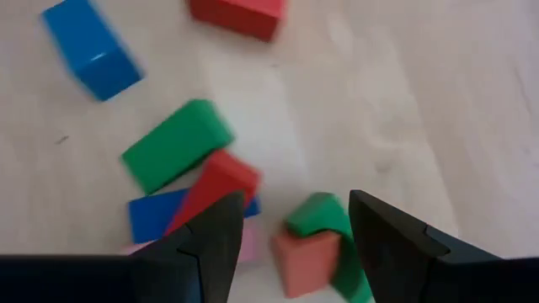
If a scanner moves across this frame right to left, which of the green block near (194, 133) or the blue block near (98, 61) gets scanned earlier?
the green block

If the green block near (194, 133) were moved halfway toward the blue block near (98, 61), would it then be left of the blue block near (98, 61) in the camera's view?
no

